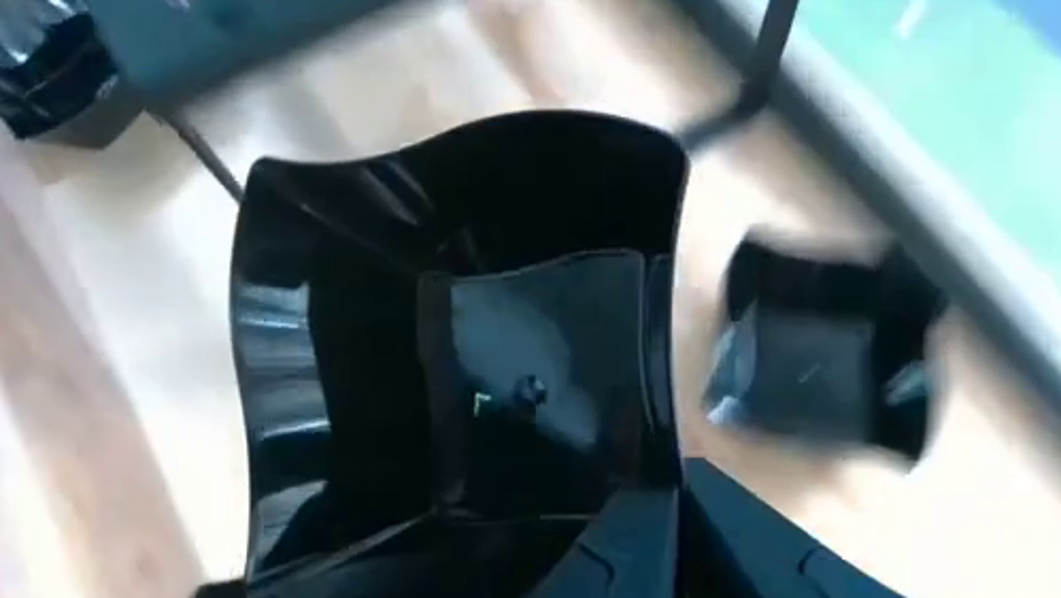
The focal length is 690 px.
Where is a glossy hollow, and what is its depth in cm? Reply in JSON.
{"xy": [823, 381], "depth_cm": 28.9}
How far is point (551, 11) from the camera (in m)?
0.37
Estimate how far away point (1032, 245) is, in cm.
34.3
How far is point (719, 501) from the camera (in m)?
0.09
